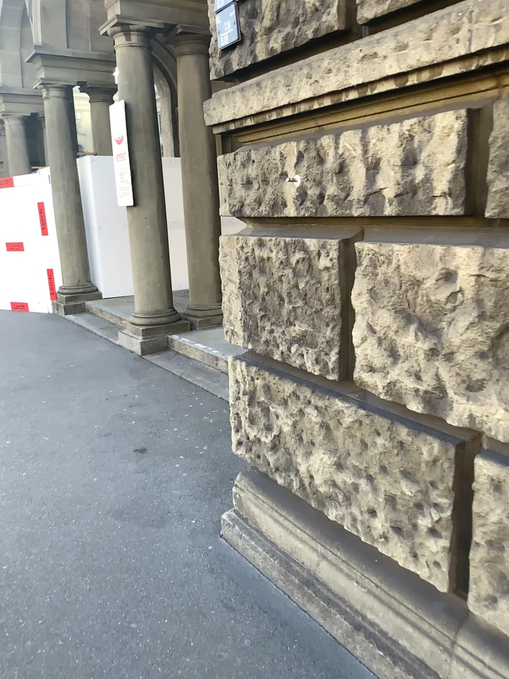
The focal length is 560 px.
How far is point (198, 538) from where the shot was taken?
2.57 meters

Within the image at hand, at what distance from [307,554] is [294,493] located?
0.74ft

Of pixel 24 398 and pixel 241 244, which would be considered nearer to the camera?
pixel 241 244

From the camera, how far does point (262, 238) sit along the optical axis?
6.76 feet

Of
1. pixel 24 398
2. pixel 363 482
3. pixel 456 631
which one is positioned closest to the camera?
pixel 456 631

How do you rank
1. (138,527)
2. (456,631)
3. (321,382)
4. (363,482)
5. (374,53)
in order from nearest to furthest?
(374,53) < (456,631) < (363,482) < (321,382) < (138,527)

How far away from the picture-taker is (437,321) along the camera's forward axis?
55.9 inches

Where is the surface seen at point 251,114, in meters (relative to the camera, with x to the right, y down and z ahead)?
(-0.01, -0.75, 1.94)

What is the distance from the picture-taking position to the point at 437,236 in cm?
146

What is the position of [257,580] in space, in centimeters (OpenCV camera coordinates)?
(1, 99, 224)

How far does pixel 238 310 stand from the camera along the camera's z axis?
2.25 metres

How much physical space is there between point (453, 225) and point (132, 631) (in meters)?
1.75

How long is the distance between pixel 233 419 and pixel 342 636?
904 mm

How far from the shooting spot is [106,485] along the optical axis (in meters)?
3.14

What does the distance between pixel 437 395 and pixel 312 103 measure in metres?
0.94

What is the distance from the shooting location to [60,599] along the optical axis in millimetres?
2225

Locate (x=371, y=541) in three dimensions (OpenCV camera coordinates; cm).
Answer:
(37, 65, 175)

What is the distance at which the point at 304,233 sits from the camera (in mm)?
1878

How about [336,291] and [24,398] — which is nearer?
[336,291]

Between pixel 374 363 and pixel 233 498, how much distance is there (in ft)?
3.92

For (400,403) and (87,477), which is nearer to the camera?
(400,403)

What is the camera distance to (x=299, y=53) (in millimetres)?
1772

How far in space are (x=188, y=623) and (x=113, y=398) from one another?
2815 millimetres
